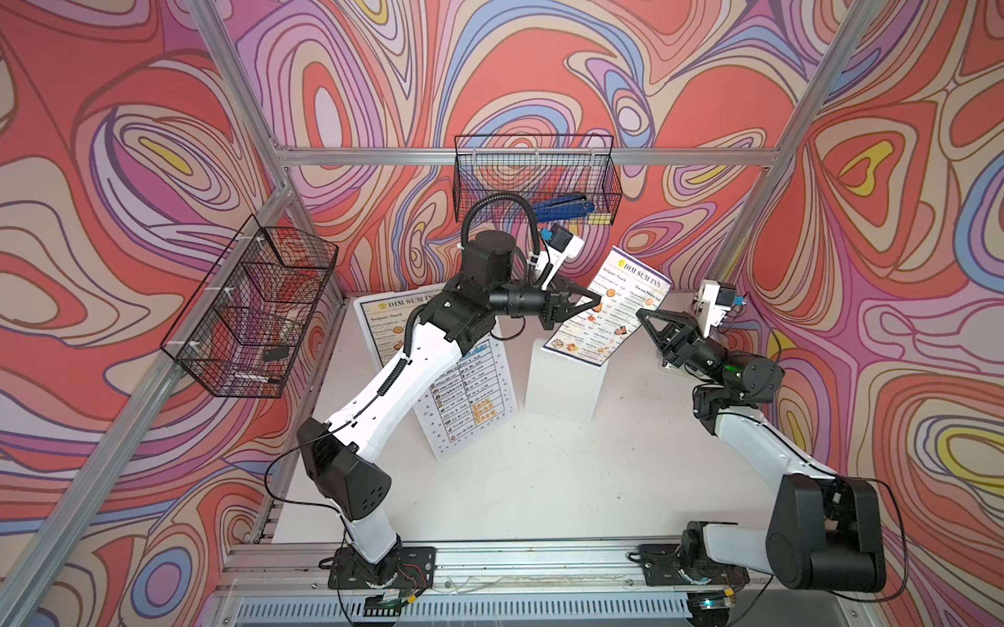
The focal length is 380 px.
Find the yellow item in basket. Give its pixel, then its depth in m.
(595, 218), 0.855 m
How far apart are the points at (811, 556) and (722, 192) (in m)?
0.88
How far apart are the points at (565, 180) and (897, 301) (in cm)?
69.6
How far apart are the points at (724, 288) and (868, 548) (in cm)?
35.8
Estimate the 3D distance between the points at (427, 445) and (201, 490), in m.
0.41
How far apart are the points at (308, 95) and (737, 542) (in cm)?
115.0
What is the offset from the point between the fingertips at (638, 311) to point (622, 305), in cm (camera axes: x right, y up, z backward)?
-3.4, 0.8, 1.9
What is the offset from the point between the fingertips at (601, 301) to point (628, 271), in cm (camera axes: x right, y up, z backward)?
4.4, 4.9, 0.0
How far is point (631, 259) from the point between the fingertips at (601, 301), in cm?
8.1
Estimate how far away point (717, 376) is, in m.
0.65
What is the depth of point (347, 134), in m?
0.89
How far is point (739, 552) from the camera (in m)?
0.56
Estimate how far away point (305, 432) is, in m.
0.44
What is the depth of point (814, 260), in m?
0.83
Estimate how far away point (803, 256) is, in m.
0.86
